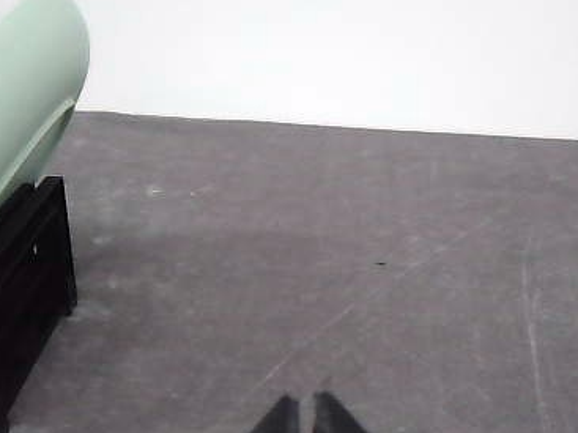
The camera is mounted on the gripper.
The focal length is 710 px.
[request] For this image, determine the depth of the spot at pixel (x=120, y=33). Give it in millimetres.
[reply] 693 mm
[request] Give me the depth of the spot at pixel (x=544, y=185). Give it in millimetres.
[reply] 608 mm
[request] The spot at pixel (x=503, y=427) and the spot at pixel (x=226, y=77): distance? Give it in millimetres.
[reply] 475 mm
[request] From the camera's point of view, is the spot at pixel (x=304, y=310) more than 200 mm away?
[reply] yes
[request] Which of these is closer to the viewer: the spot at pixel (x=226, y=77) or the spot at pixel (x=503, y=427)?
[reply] the spot at pixel (x=503, y=427)
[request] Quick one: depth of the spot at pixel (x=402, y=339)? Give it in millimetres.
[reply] 389 mm
